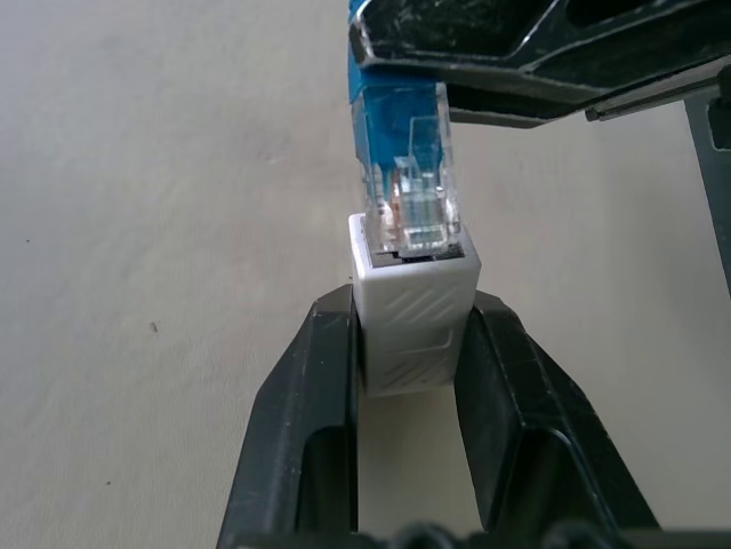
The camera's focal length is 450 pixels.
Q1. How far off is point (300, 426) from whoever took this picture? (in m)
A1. 0.061 metres

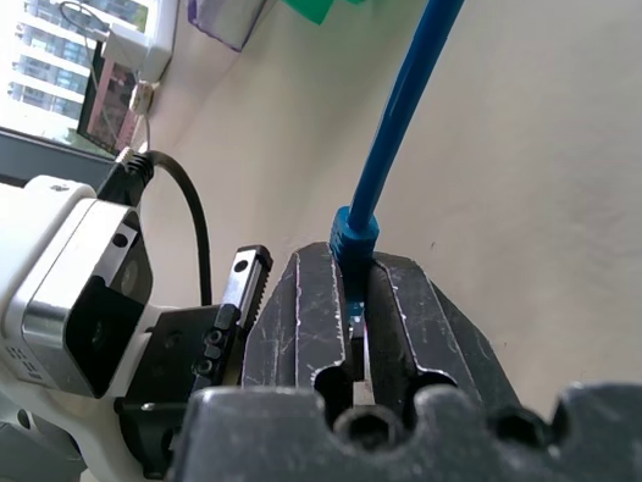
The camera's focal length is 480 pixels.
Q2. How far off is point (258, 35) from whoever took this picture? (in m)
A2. 0.368 metres

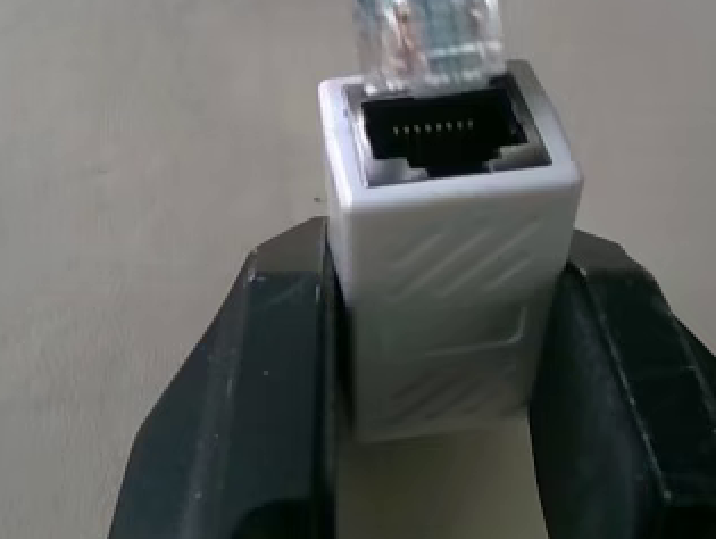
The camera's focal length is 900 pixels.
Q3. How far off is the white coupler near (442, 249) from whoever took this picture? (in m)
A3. 0.075 metres

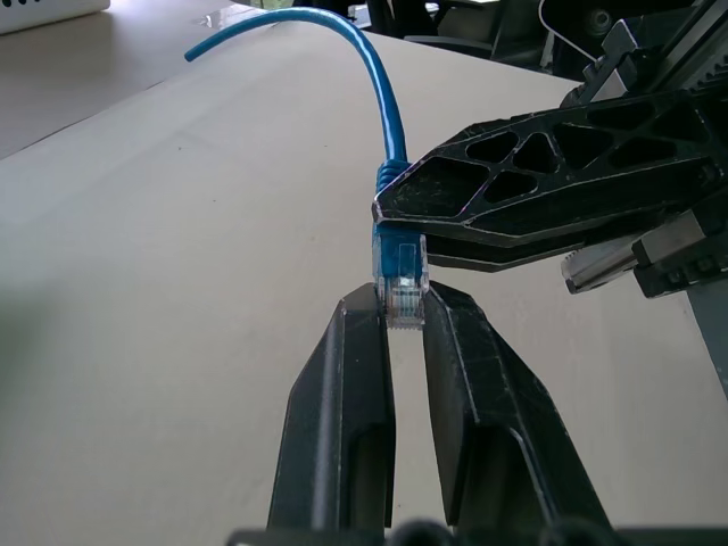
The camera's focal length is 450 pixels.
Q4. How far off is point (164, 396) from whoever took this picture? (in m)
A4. 0.162 metres

